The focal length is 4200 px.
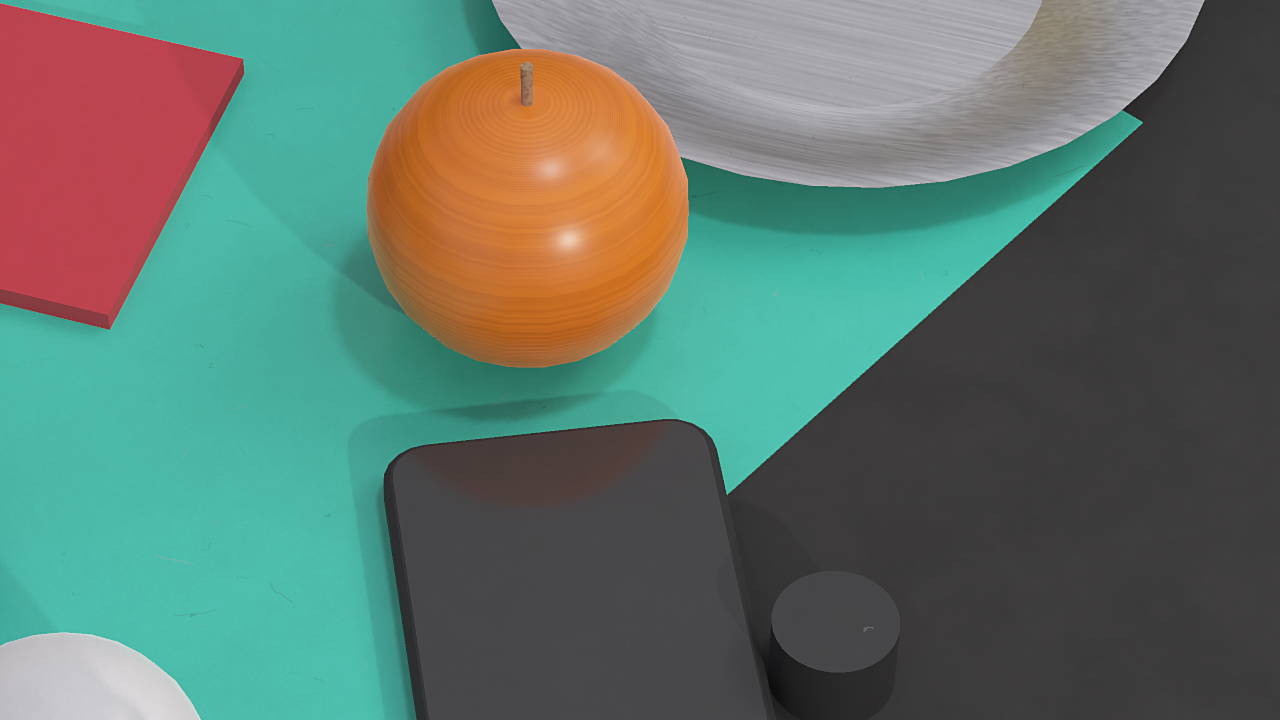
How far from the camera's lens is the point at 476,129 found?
0.850 meters

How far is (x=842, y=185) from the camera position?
902 millimetres

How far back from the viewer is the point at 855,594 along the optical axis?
82.7 centimetres

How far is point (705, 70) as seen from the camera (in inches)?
37.09

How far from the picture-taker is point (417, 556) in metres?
0.843

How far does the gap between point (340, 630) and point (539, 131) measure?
108 millimetres

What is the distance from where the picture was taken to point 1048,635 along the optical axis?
2.766 ft

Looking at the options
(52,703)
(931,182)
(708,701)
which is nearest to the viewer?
(52,703)

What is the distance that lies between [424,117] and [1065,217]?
0.498ft

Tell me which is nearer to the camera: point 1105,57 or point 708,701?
point 708,701

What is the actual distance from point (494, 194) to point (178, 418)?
88 millimetres

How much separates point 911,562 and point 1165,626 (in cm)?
5.3

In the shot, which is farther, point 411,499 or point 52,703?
point 411,499

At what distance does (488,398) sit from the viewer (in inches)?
34.74

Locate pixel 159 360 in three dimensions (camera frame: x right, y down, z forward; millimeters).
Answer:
(-102, 0, 888)

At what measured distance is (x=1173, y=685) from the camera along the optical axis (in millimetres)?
835

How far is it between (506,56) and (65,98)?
119 mm

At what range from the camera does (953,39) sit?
37.42 inches

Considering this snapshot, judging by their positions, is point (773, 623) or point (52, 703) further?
point (773, 623)

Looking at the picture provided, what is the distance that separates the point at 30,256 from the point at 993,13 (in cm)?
22.6

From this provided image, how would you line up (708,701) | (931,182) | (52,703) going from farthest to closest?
(931,182) → (708,701) → (52,703)

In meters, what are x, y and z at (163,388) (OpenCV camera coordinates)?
(-0.100, 0.006, 0.883)

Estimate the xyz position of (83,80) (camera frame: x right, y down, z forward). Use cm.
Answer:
(-12.4, -6.2, 93.7)
